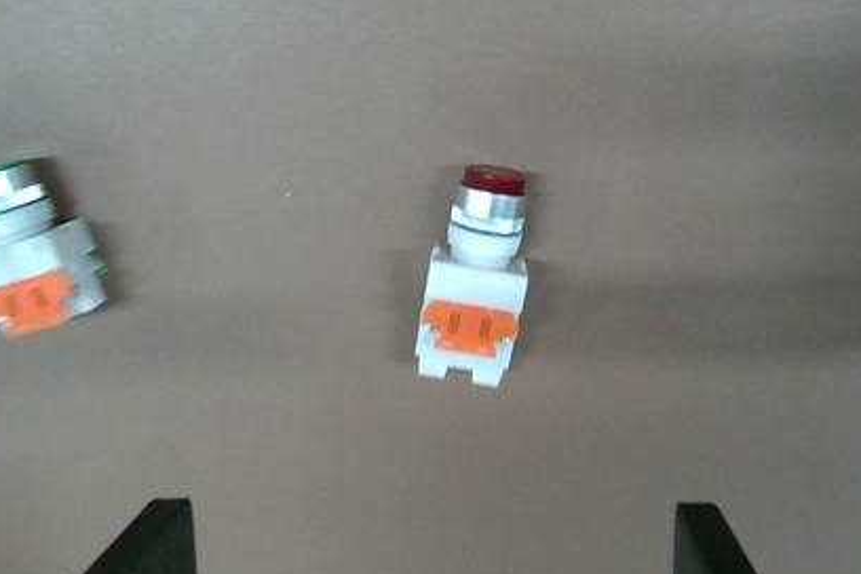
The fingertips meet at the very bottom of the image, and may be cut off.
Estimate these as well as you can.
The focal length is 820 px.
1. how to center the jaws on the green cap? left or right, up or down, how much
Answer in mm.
left 160 mm, up 44 mm
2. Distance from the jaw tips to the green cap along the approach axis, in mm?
about 140 mm
